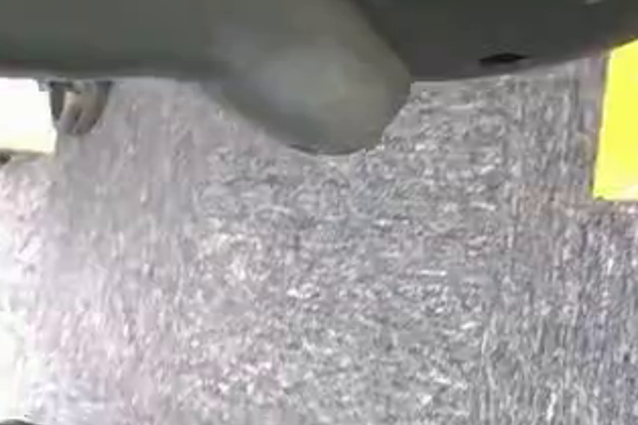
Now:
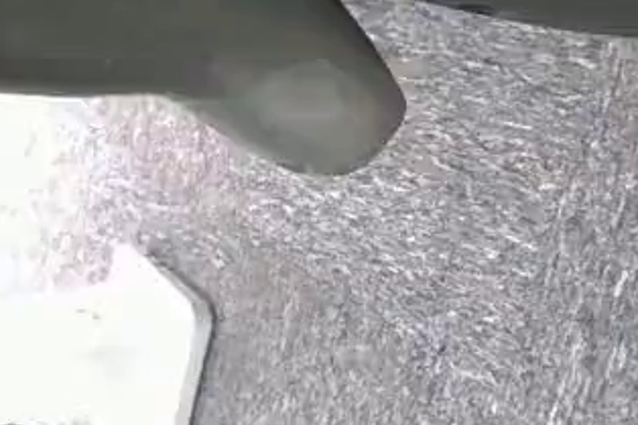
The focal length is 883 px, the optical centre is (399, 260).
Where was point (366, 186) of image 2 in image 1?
[297, 352]
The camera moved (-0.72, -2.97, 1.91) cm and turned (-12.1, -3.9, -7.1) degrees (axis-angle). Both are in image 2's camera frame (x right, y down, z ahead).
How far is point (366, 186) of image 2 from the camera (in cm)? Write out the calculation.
Match in image 1: (297, 352)
Lens distortion: small
Corrected for the turn = (297, 352) rotated by (12.1, 3.9, 7.1) degrees = (359, 156)
Parallax in y = 156 − 186 = -30 px
Pixels from centre = 156 − 260 = -104 px
Depth = (focal length × move down − pixels from centre × move ahead) ÷ parallax = (883 × (-2.97) − (-104) × 1.91) ÷ (-30) = (-2622.51 − (-198.64)) ÷ (-30) = -2423.87 ÷ (-30) = 80.8 cm
